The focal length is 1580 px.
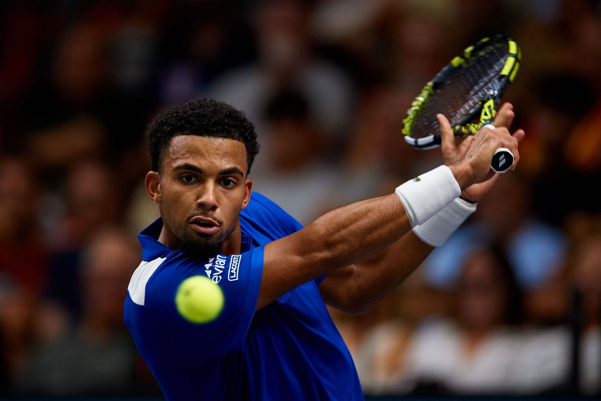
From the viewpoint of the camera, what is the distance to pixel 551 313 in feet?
34.0

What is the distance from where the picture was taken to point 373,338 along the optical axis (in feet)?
35.8

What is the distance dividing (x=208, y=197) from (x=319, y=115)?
29.3 feet

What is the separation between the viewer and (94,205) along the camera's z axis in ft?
47.7

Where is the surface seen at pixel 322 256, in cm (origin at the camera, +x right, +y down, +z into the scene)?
(8, 20, 574)

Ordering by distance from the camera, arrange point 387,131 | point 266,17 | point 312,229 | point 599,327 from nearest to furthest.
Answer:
point 312,229 → point 599,327 → point 387,131 → point 266,17

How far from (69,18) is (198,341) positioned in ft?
41.8

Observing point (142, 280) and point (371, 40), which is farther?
point (371, 40)

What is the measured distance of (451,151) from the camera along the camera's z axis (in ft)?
22.4

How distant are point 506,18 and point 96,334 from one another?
16.0ft

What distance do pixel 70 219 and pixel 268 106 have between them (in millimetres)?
2117

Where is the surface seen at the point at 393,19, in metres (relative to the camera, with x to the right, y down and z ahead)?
(0.88, -1.71, 14.98)

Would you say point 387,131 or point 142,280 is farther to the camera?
point 387,131

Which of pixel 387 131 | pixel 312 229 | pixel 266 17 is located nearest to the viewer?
pixel 312 229

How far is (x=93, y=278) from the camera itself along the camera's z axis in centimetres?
1182

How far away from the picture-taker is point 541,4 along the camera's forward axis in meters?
14.4

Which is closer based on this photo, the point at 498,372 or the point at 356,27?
the point at 498,372

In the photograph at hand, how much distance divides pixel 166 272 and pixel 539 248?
6.20m

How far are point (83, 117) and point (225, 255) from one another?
1031 cm

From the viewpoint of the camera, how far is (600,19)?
13078 millimetres

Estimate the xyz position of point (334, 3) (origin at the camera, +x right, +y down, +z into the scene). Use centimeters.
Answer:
(34, -196, 1580)

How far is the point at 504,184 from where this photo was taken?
11.8 metres

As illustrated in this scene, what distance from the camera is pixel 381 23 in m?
15.1
